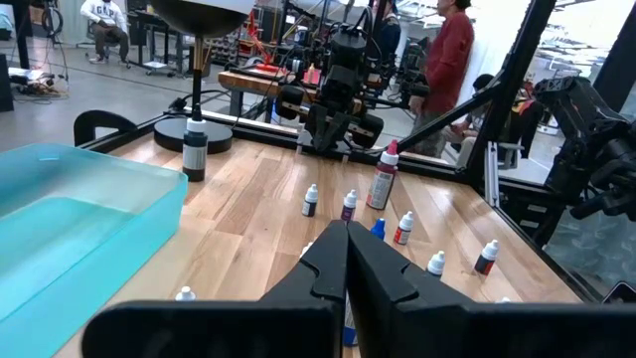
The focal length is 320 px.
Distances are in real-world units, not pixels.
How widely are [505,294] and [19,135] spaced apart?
2.76 m

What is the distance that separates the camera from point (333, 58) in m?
0.53

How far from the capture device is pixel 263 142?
0.65 m

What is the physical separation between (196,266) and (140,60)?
444.0cm

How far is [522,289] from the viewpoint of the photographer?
374mm

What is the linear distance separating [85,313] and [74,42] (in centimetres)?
482.5

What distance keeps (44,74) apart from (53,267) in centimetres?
385.7

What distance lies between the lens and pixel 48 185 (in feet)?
1.20

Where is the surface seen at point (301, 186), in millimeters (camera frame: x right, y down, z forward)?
(-29, 7, 504)

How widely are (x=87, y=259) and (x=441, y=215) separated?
0.46m

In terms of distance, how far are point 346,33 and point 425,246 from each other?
364 millimetres

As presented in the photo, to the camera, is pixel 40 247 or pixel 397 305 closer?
pixel 397 305

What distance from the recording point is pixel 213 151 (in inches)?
22.09

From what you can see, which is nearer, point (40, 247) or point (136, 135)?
point (40, 247)

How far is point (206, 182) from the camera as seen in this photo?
46.0cm

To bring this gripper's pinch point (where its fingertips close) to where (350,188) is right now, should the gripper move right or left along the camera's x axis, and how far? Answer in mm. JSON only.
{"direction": "right", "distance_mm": 39}

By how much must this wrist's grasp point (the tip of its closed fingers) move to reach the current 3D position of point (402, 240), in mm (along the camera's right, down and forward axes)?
(96, 56, 304)

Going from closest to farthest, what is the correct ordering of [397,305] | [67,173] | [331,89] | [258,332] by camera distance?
1. [258,332]
2. [397,305]
3. [67,173]
4. [331,89]

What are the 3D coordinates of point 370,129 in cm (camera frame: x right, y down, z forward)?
(8.9, -9.3, 58.0)

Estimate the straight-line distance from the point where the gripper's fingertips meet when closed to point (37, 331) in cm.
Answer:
22.6

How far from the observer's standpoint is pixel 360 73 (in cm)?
54.4

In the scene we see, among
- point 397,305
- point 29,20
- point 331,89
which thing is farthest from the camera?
point 29,20

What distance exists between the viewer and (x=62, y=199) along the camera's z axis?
35.7cm

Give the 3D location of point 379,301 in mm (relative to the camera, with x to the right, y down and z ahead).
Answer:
(12, 24, 64)

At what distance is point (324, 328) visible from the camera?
36 millimetres

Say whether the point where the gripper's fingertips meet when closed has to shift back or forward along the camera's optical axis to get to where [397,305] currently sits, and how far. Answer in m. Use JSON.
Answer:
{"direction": "back", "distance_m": 0.053}

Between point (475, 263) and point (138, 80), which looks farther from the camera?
point (138, 80)
